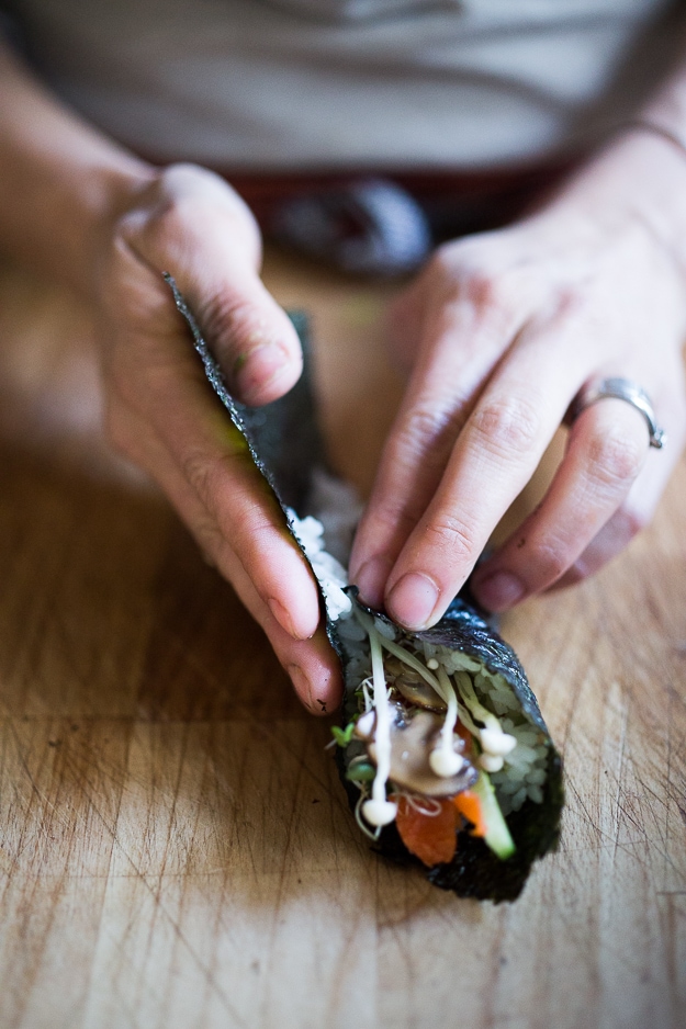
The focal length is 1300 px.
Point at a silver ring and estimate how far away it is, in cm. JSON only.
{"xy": [619, 394], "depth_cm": 29.2}
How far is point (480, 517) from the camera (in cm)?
26.3
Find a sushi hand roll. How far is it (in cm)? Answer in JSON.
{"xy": [411, 688], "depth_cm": 26.1}
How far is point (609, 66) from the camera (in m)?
0.389
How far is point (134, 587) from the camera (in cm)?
32.4
